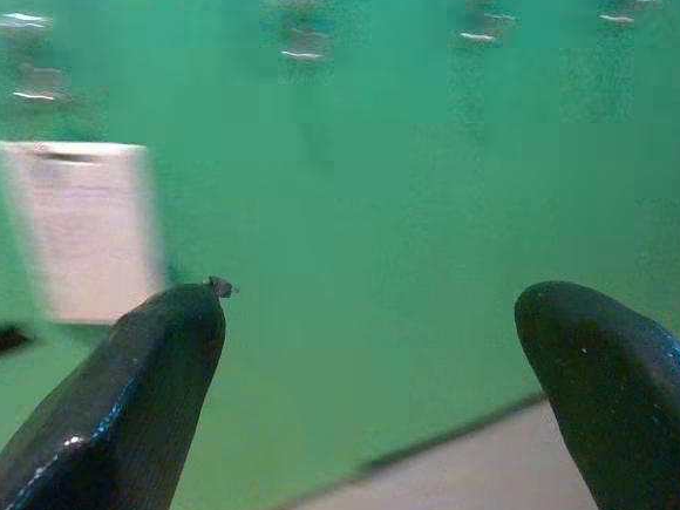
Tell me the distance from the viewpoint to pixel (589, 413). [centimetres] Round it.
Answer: 8 cm
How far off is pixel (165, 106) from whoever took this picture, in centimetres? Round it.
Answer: 18 cm
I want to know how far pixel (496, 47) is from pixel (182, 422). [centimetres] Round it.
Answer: 23 cm
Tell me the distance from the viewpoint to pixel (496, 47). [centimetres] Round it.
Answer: 23 cm
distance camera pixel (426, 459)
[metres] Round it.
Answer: 0.38 m
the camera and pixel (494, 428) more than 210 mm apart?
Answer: yes
